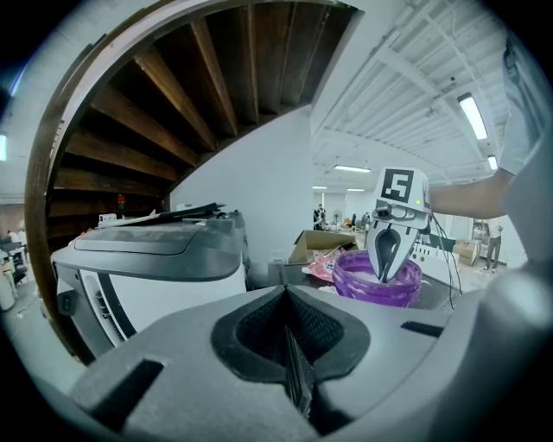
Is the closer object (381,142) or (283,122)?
(283,122)

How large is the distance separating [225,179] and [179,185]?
0.57 meters

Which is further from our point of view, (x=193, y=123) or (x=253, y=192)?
(x=253, y=192)

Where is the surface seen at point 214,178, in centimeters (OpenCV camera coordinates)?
(-72.0, -47.3, 130.5)

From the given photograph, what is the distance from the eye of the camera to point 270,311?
8.2 centimetres

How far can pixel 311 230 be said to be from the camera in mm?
1060

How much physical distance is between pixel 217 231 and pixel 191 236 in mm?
75

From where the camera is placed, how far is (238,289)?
0.31 meters

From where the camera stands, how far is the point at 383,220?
8.17 inches

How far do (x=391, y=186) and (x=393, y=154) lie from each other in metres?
3.95

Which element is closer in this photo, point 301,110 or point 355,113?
point 301,110

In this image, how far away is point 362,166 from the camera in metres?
3.36

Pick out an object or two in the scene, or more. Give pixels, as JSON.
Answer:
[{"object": "washing machine", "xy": [147, 260]}]

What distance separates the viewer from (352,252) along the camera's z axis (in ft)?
0.95

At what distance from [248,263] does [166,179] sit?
1.20 m

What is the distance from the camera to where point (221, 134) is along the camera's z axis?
1.15 m

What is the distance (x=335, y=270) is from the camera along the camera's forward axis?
225 millimetres

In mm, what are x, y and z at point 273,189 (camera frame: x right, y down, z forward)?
(-80, -355, 1425)
